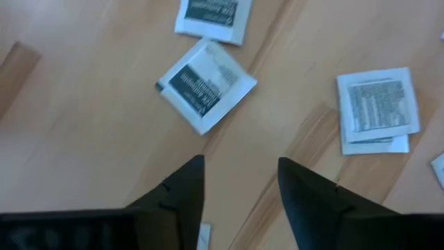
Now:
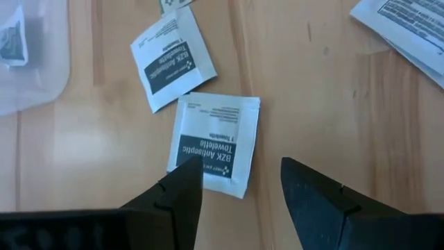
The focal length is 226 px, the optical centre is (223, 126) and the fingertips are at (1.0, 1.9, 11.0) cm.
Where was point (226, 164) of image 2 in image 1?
[205, 107]
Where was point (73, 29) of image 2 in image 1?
out of view
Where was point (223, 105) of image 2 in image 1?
[230, 68]
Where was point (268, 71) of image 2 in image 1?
[272, 70]
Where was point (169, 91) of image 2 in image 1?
[199, 27]
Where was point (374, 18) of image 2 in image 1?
[343, 90]
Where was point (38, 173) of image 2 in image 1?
out of view
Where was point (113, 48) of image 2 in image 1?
out of view
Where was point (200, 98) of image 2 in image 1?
[218, 51]
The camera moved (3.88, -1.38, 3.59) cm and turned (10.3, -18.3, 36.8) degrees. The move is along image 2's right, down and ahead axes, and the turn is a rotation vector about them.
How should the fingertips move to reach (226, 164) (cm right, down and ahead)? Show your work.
In image 1: (205, 107)
Lens distortion: small
Corrected for the turn = (205, 107) rotated by (-10.3, 18.3, -36.8) degrees = (278, 137)
Shift in x = 278 - 226 = 52 px
Pixels from centre = 278 - 223 = 55 px
Depth = (focal length · move right - pixels from centre · move ahead) / shift = (226 · 3.88 - 55 · 3.59) / 52 = (876.88 - 197.45) / 52 = 679.43 / 52 = 13.1 cm
Right of the camera = (x - centre x) · depth / focal length = (226 - 223) · 13.1 / 226 = 0.2 cm
Down from the camera = (y - centre y) · depth / focal length = (164 - 126) · 13.1 / 226 = 2.2 cm
From the fingertips = (right, down, depth) - fingertips = (0.2, 2.2, 13.1) - (1.0, 1.9, 11.0) = (-0.8, 0.3, 2.1) cm
Would closing now pinch that exact spot? no
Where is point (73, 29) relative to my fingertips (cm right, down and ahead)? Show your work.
In image 1: out of view, so can't triangulate
Estimated depth ≈ 18.7 cm
Right of the camera ≈ -12.7 cm
Down from the camera ≈ -8.2 cm
From the fingertips = (right, down, depth) - fingertips = (-12.7, -8.2, 18.7) - (1.0, 1.9, 11.0) = (-13.7, -10.1, 7.7) cm
Would closing now pinch that exact spot? no
